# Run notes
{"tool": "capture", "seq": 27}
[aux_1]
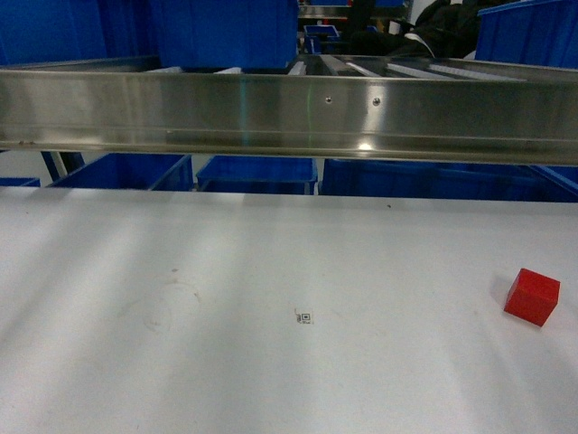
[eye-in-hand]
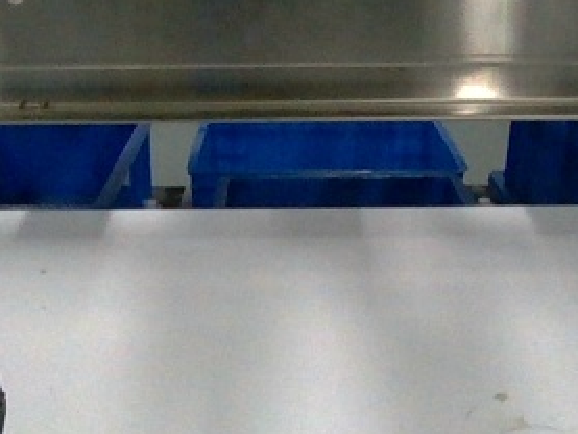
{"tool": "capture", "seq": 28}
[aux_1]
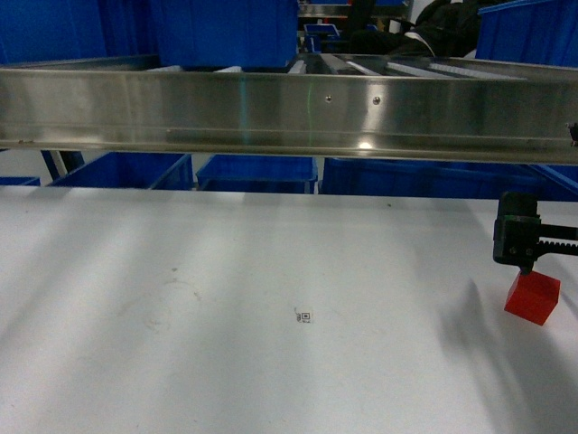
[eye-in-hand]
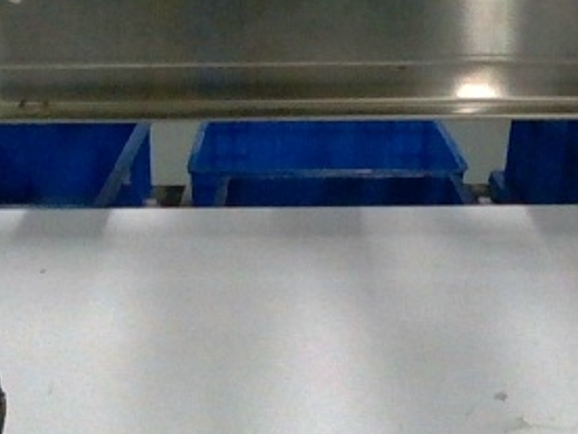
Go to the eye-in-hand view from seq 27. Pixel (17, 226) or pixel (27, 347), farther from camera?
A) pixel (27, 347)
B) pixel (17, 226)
B
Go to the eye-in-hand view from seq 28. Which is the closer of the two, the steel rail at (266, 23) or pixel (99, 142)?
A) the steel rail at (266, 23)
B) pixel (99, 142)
A
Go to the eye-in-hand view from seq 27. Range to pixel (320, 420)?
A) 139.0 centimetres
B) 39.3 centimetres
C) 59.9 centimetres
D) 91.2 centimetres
B
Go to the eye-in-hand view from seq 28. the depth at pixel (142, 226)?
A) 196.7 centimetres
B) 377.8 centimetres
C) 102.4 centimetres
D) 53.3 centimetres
D
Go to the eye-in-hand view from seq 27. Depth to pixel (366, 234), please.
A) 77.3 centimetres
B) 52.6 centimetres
B
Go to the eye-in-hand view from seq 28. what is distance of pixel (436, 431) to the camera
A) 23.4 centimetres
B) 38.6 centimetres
B
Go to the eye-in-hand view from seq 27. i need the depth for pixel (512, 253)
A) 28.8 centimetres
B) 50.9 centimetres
B
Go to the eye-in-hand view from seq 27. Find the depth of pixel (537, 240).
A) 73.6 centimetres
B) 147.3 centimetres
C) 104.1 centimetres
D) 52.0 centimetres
D
